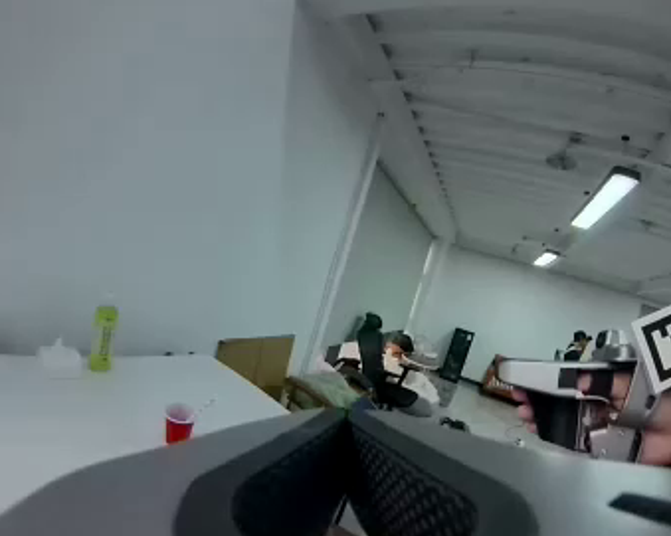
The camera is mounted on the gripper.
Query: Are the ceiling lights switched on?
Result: Yes, they're lit.
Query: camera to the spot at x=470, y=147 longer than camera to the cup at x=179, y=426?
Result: yep
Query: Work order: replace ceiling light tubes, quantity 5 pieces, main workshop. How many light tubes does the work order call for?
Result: 5 pieces
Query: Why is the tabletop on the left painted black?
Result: It isn't black; the tabletop is white.
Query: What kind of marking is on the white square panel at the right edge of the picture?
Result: It has a bold black-and-white pattern, like part of a printed square marker.
